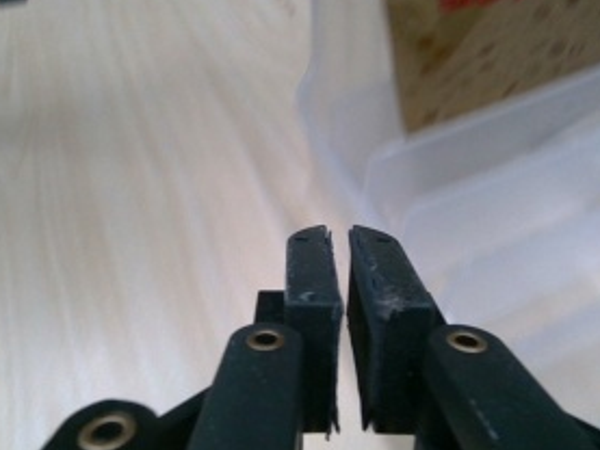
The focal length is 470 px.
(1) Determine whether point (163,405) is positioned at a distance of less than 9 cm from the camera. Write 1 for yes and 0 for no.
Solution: 0
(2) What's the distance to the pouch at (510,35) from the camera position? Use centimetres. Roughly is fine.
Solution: The pouch at (510,35) sits 18 cm from the camera.
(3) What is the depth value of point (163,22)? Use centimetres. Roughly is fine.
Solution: Point (163,22) lies at roughly 32 cm from the camera.
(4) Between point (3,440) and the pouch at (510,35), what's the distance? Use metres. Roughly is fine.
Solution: The pouch at (510,35) lies at a distance from point (3,440) of about 0.25 m.
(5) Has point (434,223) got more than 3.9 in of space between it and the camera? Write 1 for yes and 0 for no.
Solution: 1
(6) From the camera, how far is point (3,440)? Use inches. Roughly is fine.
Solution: From where the picture was taken, point (3,440) is about 7 in away.
